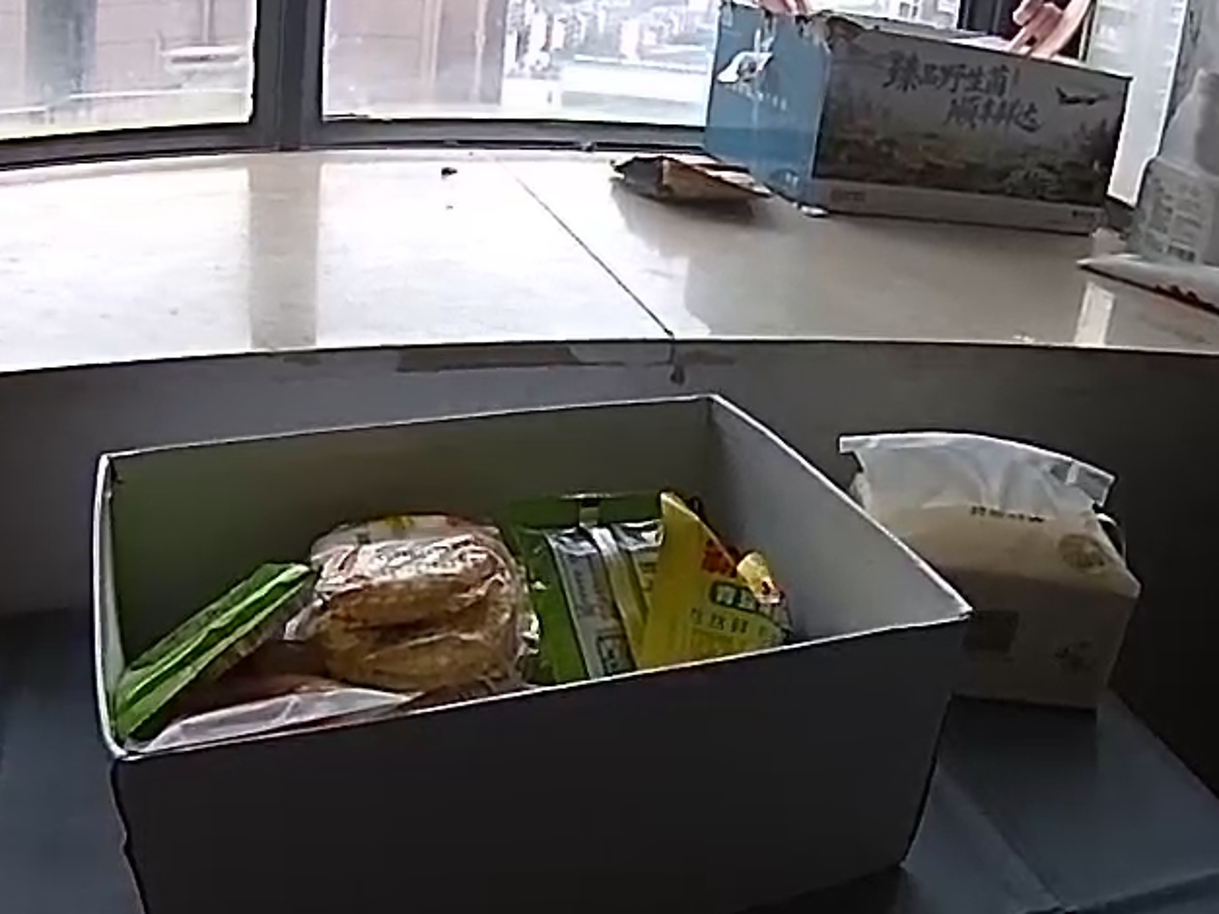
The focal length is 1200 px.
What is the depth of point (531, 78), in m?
1.07
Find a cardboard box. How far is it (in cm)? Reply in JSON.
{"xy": [455, 837], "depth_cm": 36.0}
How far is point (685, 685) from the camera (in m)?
0.37
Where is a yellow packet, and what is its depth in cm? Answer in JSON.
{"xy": [716, 599], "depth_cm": 45.1}
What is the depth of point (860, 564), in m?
0.48
